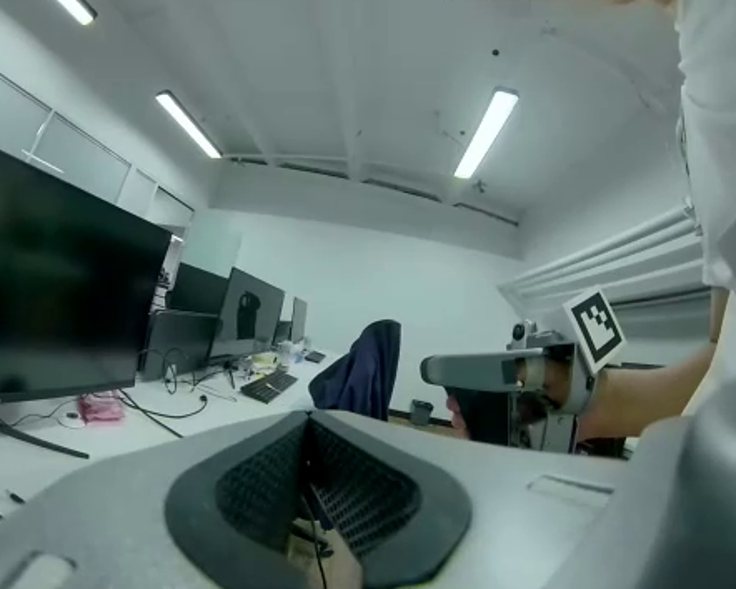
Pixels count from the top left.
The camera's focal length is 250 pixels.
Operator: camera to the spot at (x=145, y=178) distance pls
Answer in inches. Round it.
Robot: Roughly 94in from the viewpoint.
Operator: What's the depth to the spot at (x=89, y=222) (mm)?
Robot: The depth is 239mm.
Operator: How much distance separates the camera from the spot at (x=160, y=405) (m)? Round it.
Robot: Roughly 0.52m from the viewpoint.
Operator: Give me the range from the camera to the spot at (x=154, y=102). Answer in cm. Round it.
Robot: 201cm.
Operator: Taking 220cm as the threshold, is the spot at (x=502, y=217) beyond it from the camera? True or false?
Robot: true
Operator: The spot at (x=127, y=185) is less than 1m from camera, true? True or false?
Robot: false
